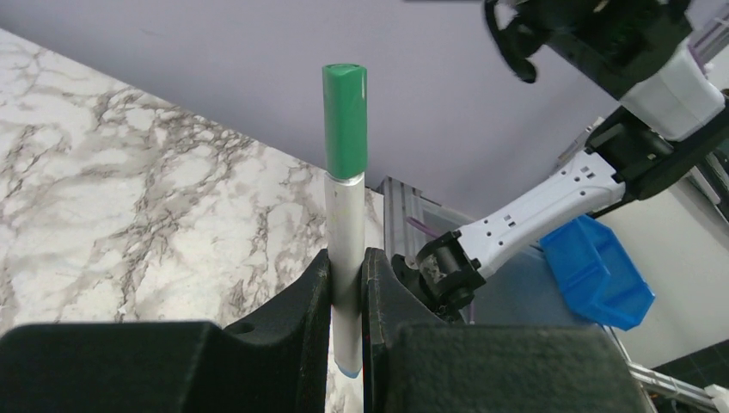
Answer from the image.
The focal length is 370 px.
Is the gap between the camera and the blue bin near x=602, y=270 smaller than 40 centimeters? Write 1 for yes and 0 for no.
0
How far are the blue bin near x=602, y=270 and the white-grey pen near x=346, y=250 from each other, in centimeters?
Straight line: 77.8 centimeters.
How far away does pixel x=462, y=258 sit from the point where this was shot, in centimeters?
The camera is 47.1 centimeters from pixel x=462, y=258.
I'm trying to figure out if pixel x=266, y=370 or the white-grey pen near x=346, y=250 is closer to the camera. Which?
Looks like pixel x=266, y=370.
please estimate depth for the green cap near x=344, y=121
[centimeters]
Looks like 10.4 centimeters.
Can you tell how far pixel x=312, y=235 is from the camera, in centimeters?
58.0 centimeters.
